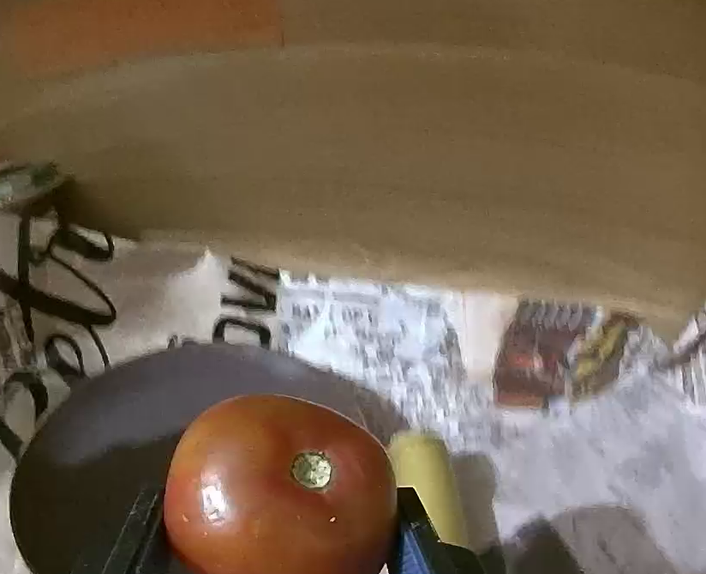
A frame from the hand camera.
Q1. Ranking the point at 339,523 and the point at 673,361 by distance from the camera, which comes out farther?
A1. the point at 673,361

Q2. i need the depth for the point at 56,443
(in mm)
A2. 261 millimeters

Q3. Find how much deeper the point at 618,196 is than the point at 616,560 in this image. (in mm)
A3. 96 millimeters

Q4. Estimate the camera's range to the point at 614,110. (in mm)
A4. 288 millimeters

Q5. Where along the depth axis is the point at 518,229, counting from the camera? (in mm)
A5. 344 millimeters

